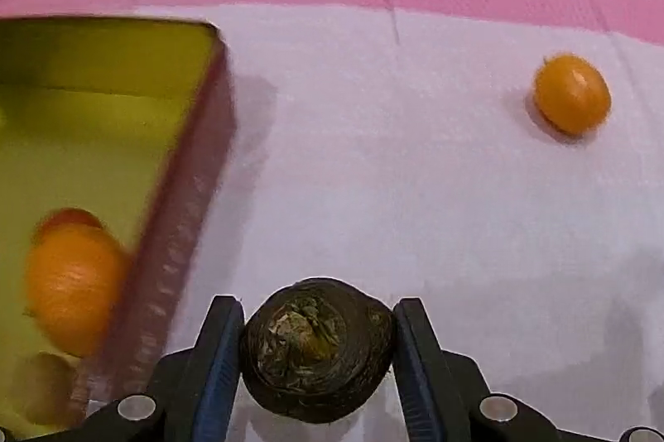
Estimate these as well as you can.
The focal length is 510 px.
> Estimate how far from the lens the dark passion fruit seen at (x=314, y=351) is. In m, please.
0.103 m
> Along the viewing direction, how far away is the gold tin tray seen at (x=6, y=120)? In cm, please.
23.1 cm
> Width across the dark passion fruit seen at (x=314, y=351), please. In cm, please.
3.2 cm
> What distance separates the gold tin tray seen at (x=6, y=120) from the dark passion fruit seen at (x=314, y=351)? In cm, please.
21.7 cm
